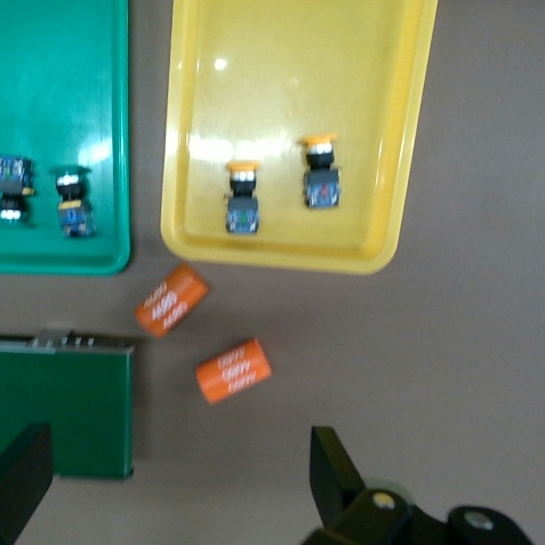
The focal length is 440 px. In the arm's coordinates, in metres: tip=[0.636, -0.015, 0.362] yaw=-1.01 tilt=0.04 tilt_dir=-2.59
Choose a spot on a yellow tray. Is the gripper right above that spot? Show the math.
Yellow tray: at (269, 73)
Spot straight below the gripper: (201, 280)
Offset right in the image ≈ 0.078 m
Offset up in the image ≈ 0.226 m
Image right, in the arm's axes = (cos(yaw), sin(yaw)) = (cos(-1.01), sin(-1.01)) = (0.532, -0.847)
Image up, in the arm's axes = (-sin(yaw), cos(yaw)) = (0.847, 0.532)
Move = offset right × image right + offset up × image up = 0.078 × (0.532, -0.847) + 0.226 × (0.847, 0.532) = (0.233, 0.054) m
Goal = tip + move = (0.636, -0.015) + (0.233, 0.054) = (0.869, 0.039) m
Length of the move = √(0.233² + 0.054²) = 0.239 m
Lined up (within 0.02 m)? 0.239 ≥ 0.02, so no
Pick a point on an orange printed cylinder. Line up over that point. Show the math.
Orange printed cylinder: at (240, 368)
Spot straight below the gripper: (201, 280)
Offset right in the image ≈ 0.044 m
Offset up in the image ≈ -0.102 m
Image right, in the arm's axes = (cos(yaw), sin(yaw)) = (cos(-1.01), sin(-1.01)) = (0.532, -0.847)
Image up, in the arm's axes = (-sin(yaw), cos(yaw)) = (0.847, 0.532)
Move = offset right × image right + offset up × image up = 0.044 × (0.532, -0.847) + (-0.102) × (0.847, 0.532) = (-0.063, -0.092) m
Goal = tip + move = (0.636, -0.015) + (-0.063, -0.092) = (0.573, -0.107) m
Length of the move = √((-0.063)² + (-0.092)²) = 0.112 m
Already lined up (within 0.02 m)? 0.112 ≥ 0.02, so no
